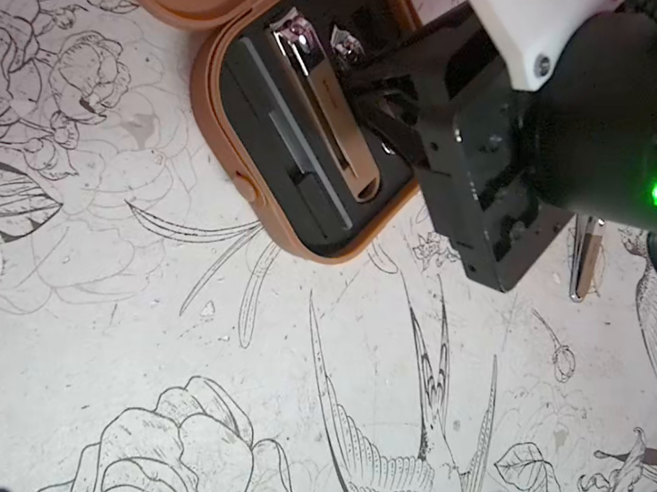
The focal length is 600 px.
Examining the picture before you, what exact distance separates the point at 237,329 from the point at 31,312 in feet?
0.275

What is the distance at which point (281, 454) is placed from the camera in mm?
276

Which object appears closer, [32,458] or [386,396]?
[32,458]

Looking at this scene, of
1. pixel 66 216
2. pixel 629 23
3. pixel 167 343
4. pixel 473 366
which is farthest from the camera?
pixel 473 366

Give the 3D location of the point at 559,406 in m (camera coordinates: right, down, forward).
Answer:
(0.133, 0.087, 0.386)

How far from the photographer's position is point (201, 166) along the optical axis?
24.0 centimetres

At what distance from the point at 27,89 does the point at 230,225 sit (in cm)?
9.4

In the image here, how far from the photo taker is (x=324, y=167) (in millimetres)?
256

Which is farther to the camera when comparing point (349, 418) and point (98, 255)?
point (349, 418)

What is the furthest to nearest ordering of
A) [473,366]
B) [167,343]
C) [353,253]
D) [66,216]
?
1. [473,366]
2. [353,253]
3. [167,343]
4. [66,216]

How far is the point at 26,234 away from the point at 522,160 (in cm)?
16.8

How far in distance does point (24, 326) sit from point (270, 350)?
0.338ft

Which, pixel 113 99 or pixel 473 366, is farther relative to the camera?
pixel 473 366

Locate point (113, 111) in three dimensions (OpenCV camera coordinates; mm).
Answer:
(-83, -48, 218)

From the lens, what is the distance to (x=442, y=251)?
32.2cm

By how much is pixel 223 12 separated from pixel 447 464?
0.243 metres

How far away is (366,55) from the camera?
26.5cm

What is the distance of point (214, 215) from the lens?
0.246 metres

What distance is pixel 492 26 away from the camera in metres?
0.168

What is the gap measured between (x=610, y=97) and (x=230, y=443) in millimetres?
189

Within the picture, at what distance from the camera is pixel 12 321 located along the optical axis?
206 mm

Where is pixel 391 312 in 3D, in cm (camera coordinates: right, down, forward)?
(2.9, 3.0, 30.6)

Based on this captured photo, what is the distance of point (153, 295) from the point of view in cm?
23.5
